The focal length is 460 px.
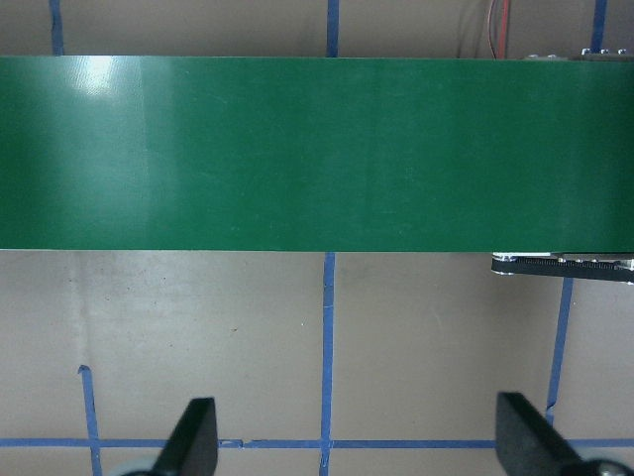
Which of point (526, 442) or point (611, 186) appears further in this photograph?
point (611, 186)

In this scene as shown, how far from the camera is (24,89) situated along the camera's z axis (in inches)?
13.57

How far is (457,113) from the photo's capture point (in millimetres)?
352

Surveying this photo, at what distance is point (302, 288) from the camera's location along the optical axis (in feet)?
1.50

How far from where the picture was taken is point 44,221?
14.37 inches

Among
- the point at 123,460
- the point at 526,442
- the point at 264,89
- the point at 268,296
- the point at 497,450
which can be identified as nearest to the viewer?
the point at 526,442

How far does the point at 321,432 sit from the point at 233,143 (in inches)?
12.54

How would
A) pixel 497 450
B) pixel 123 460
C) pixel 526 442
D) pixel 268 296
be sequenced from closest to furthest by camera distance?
pixel 526 442
pixel 497 450
pixel 268 296
pixel 123 460

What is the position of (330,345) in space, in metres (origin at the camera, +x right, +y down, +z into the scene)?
(0.011, 0.109, 0.469)

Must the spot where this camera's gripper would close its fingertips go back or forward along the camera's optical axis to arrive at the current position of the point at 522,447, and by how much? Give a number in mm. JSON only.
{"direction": "back", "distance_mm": 34}

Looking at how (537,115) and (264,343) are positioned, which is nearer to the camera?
(537,115)

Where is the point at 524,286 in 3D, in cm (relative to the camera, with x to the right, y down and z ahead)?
(20.4, 4.8, 45.8)

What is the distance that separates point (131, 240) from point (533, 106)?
331mm

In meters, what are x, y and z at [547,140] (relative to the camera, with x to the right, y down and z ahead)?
(0.177, -0.076, 0.357)

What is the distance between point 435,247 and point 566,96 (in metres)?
0.15

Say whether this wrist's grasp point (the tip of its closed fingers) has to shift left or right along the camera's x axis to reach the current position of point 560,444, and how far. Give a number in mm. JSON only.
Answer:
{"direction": "right", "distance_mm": 47}

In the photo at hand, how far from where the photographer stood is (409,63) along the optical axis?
1.123 feet

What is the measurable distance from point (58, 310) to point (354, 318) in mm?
294

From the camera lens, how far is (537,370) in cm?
47.8

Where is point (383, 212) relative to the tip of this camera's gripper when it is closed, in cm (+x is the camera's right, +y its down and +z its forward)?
(4.0, -7.8, 20.7)

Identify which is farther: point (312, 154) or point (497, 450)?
point (312, 154)

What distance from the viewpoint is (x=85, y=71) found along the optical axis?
1.125 feet

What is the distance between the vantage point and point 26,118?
1.145 ft

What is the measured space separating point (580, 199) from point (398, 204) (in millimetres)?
145

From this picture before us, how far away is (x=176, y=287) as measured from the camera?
17.87 inches

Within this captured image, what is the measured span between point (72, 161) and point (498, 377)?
447 mm

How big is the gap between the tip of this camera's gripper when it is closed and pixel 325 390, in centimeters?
33.5
